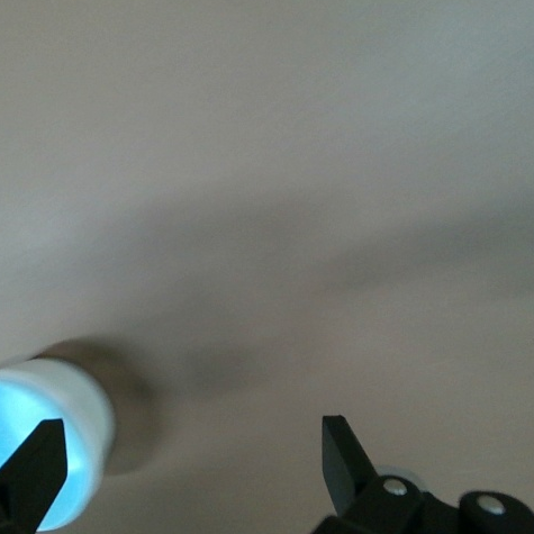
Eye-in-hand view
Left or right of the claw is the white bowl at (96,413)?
left
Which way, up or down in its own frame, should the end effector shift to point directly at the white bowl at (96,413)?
down
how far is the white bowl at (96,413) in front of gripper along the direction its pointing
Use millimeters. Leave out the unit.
144
